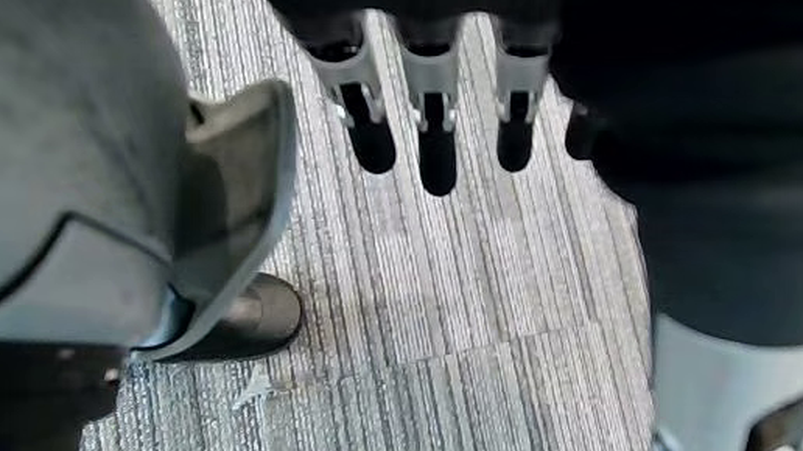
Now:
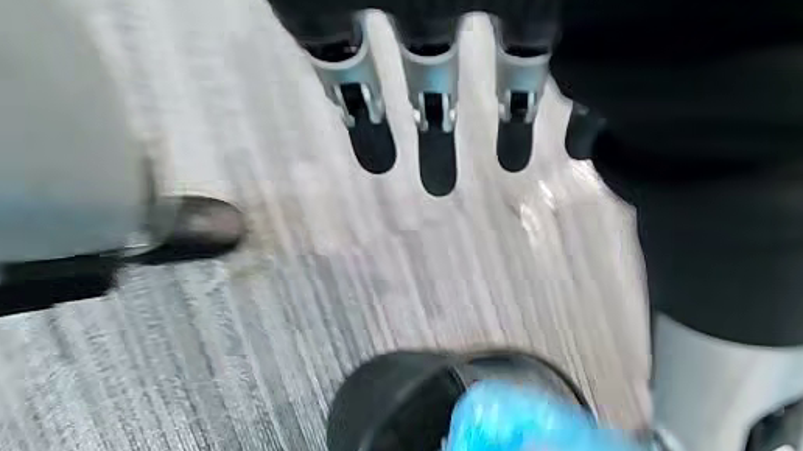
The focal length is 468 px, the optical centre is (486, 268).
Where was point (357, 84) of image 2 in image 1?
on the gripper
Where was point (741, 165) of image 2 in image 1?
on the gripper
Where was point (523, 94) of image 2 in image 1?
on the gripper
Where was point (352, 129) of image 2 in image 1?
on the gripper
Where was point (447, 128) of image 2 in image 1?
on the gripper
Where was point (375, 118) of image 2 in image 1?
on the gripper
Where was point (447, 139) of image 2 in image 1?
on the gripper
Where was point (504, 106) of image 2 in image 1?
on the gripper
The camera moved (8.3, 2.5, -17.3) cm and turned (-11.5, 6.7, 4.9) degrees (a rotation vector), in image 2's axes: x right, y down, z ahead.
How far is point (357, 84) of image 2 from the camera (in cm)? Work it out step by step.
Same point in image 1: it moves with the camera, so can't triangulate
Estimated depth ~ 13.9 cm
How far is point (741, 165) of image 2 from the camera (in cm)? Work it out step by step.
Same point in image 1: it moves with the camera, so can't triangulate
Estimated depth ~ 4.9 cm
